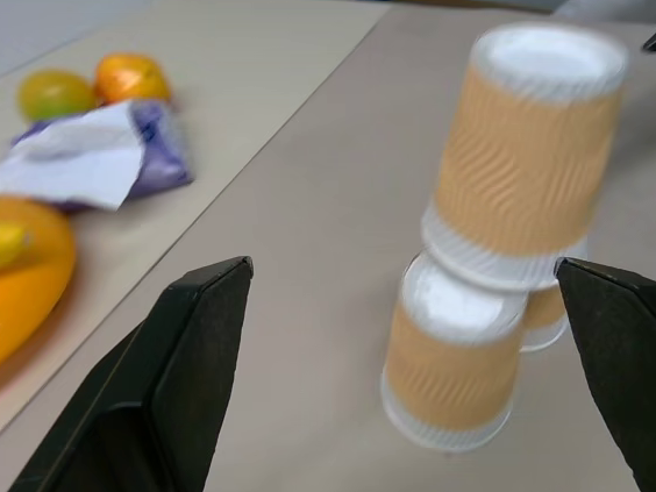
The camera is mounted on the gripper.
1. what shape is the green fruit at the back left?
it's roundish, like a slightly squashed ball.
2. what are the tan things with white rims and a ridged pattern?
they're upside-down paper cups.
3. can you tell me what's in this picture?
a gripper's two black fingers are open near a stack of tan and white paper cups on a table, with some fruit, a purple packet and an orange dish off to the left.
4. Measure the width of the top cup near <528, 155> from the image. (in inches)
2.2
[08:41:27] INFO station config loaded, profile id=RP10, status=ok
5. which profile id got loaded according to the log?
profile RP10
